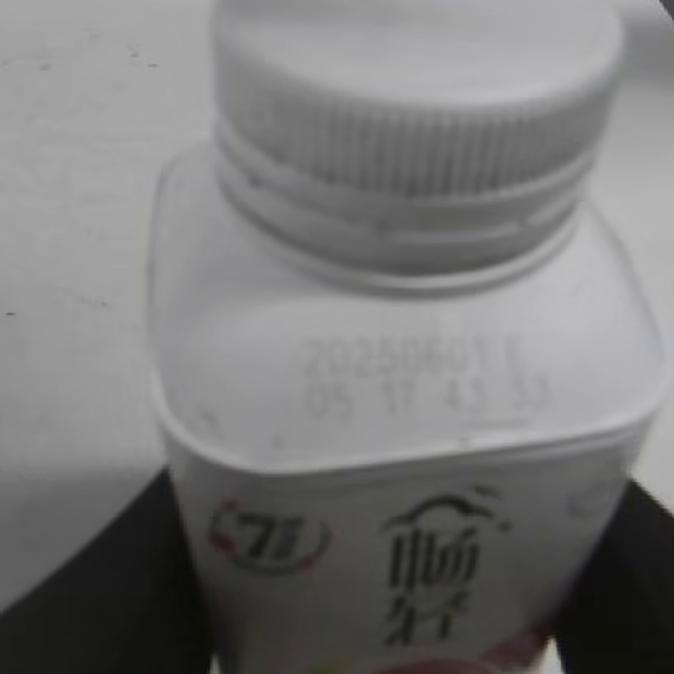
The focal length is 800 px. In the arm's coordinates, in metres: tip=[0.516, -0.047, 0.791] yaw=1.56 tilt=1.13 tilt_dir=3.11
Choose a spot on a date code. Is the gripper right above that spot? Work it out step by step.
Date code: at (405, 381)
Going straight down, the gripper lands at: (371, 632)
Error right in the picture ≈ -0.002 m
Error up in the picture ≈ -0.015 m (measured in the arm's xy plane; from this camera angle, the point appears above the landing spot)
Picture right, in the arm's axes = (cos(yaw), sin(yaw)) = (cos(1.56), sin(1.56)) = (0.011, 1.000)
Picture up, in the arm's axes = (-sin(yaw), cos(yaw)) = (-1.000, 0.011)
Move = error right × picture right + error up × picture up = -0.002 × (0.011, 1.000) + (-0.015) × (-1.000, 0.011) = (0.015, -0.002) m
Goal = tip + move = (0.516, -0.047) + (0.015, -0.002) = (0.531, -0.049) m
Distance to move = √(0.015² + (-0.002)²) = 0.015 m
Lined up (within 0.02 m)? 0.015 < 0.02, so yes
